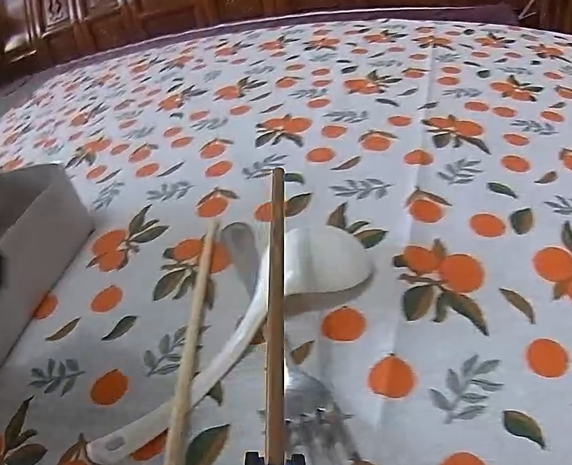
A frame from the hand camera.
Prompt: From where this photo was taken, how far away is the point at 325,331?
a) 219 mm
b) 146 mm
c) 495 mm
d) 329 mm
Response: a)

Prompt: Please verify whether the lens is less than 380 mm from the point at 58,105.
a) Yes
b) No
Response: b)

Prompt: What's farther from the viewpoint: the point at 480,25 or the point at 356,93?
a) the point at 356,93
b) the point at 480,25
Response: b)

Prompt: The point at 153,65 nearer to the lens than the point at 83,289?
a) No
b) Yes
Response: a)

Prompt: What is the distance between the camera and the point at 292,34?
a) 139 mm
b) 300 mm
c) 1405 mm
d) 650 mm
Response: d)

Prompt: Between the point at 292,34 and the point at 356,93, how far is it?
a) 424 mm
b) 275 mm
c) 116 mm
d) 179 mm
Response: b)

